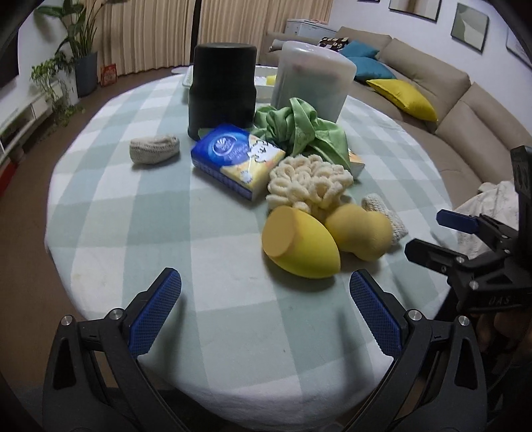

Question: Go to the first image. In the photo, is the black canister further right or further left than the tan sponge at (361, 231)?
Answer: left

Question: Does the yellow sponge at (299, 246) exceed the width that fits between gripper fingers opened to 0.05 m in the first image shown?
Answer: no

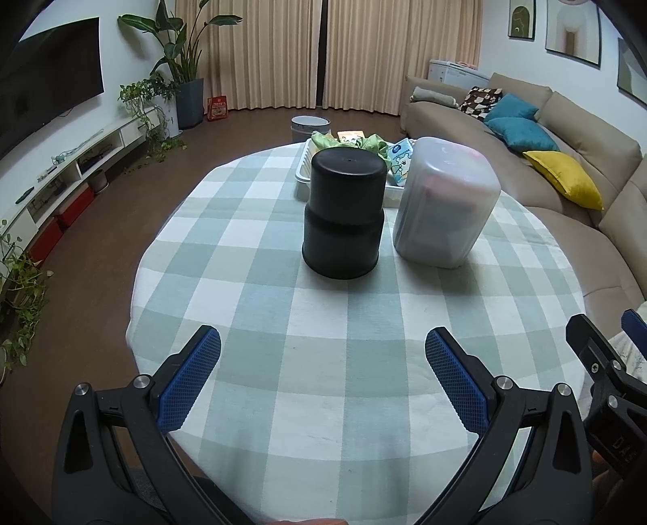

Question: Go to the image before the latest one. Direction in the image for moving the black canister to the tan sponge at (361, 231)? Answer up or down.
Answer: down

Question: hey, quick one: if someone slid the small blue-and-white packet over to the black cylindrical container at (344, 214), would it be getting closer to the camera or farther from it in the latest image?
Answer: closer

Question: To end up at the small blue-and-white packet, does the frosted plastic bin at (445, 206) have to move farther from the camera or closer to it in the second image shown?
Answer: farther

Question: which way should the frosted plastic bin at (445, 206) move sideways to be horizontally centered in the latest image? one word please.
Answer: left

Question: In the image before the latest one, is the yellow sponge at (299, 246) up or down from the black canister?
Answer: down

